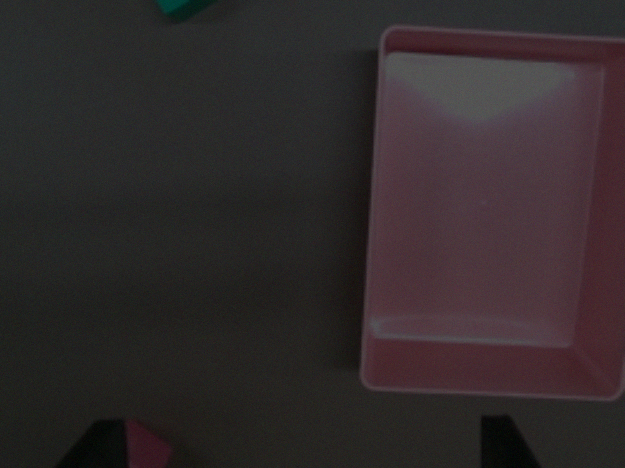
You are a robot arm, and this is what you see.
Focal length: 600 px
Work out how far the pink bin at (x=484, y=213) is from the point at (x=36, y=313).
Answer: In the real scene, the pink bin at (x=484, y=213) and the point at (x=36, y=313) are separated by 19.2 inches, point to point.
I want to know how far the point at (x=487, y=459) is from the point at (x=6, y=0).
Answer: The distance separating the point at (x=487, y=459) and the point at (x=6, y=0) is roughly 25.0 inches.
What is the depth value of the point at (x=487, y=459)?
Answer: The distance between the lens and the point at (x=487, y=459) is 5.6 inches.
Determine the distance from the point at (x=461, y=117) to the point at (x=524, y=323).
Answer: Going straight from the point at (x=461, y=117) to the point at (x=524, y=323) covers 9.1 inches.
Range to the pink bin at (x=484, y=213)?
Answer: In camera coordinates, the pink bin at (x=484, y=213) has a depth of 24.0 inches.
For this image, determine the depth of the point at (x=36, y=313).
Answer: From the viewpoint of this photo, the point at (x=36, y=313) is 26.1 inches away.
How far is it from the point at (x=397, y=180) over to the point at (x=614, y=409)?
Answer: A string stretched from the point at (x=397, y=180) to the point at (x=614, y=409) would measure 13.8 inches.
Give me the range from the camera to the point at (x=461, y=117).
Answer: Measured from the camera, the point at (x=461, y=117) is 23.2 inches away.
